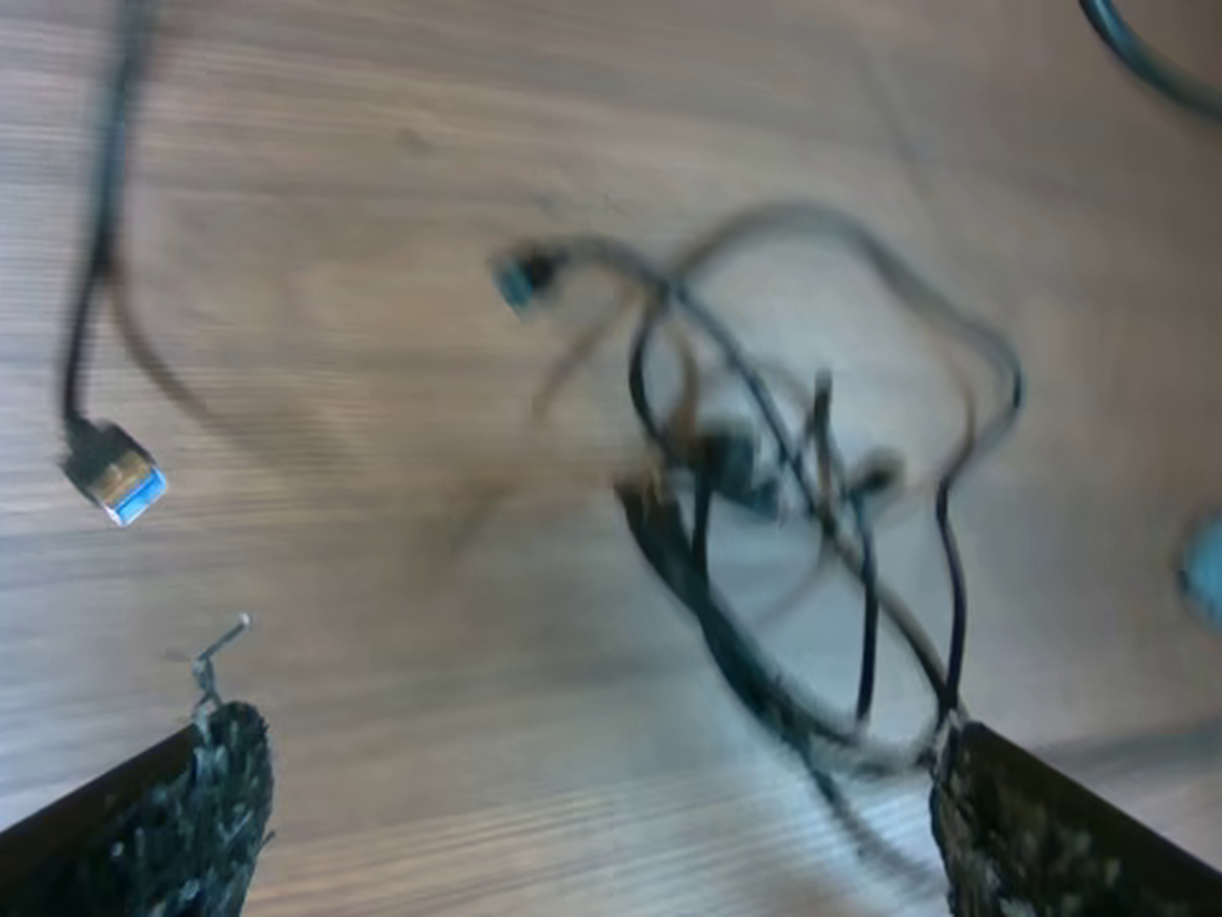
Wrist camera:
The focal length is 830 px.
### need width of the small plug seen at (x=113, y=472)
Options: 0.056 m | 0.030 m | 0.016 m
0.030 m

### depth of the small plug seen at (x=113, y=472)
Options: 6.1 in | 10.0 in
10.0 in

